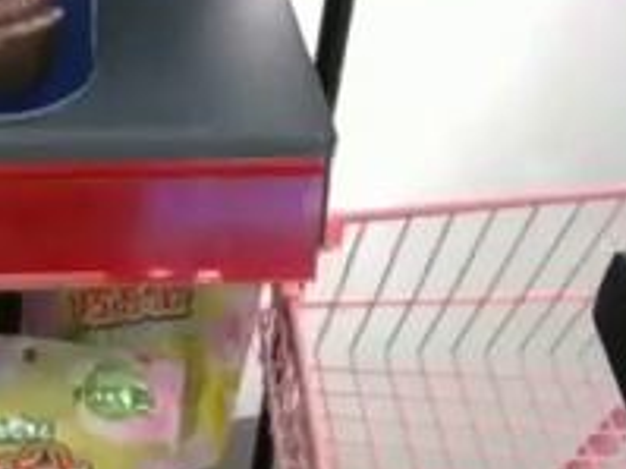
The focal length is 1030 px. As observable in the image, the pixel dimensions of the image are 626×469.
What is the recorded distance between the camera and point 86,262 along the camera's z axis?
320mm

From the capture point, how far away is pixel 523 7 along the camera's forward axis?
2.534 metres

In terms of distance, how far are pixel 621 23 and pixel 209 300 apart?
2.078 m

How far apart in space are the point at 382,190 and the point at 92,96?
1632 millimetres

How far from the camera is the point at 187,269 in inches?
12.93

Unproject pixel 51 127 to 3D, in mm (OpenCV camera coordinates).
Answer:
(-81, -33, 314)

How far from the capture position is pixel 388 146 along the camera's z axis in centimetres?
207.3

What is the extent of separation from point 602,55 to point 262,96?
219.8cm

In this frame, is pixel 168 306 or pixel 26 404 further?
pixel 168 306

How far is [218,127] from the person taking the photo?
0.327 meters

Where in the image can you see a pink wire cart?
[498, 435]

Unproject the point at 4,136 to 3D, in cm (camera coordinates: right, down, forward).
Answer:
(-9.4, -3.0, 30.7)

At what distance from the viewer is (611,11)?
8.432 ft

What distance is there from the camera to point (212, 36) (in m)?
0.369

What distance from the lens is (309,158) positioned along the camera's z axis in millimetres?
330
